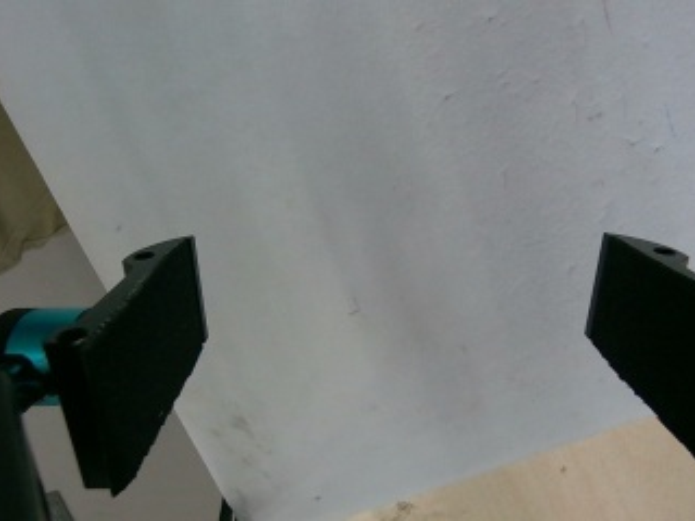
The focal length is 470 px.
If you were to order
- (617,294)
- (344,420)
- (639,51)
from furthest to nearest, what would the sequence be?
(344,420) > (639,51) > (617,294)

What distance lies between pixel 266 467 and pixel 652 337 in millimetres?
192

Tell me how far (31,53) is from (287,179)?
0.370 feet

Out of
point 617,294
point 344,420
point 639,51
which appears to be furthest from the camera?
point 344,420

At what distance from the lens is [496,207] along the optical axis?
19.8 cm

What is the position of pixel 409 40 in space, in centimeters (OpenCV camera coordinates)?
(2.4, -8.6, 18.3)

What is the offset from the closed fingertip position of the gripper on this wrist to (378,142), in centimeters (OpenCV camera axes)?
(0.4, -5.5, 8.0)

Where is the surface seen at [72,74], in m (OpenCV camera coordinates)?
(-0.110, -0.075, 0.189)

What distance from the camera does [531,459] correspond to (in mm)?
238

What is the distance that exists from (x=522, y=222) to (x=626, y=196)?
1.74 inches

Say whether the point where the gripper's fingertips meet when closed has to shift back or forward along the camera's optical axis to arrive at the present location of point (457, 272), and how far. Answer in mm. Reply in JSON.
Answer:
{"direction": "forward", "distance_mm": 92}

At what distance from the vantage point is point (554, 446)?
0.223 m

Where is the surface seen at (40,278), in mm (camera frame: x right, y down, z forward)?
(-382, 23, 585)

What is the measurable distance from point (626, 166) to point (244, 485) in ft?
0.742

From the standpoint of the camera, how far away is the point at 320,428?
223 mm

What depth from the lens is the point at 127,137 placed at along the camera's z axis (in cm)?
19.4

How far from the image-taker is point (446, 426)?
0.222 m

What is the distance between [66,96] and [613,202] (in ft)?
0.754

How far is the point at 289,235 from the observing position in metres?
0.202

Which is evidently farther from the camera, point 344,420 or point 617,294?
point 344,420

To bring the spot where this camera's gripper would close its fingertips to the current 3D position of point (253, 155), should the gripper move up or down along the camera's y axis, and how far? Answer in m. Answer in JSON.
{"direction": "up", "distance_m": 0.050}

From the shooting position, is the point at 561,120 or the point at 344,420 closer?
the point at 561,120

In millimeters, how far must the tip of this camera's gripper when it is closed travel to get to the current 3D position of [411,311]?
100

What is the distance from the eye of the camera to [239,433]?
225mm

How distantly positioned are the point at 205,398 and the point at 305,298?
0.069 m

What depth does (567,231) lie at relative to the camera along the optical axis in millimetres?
199
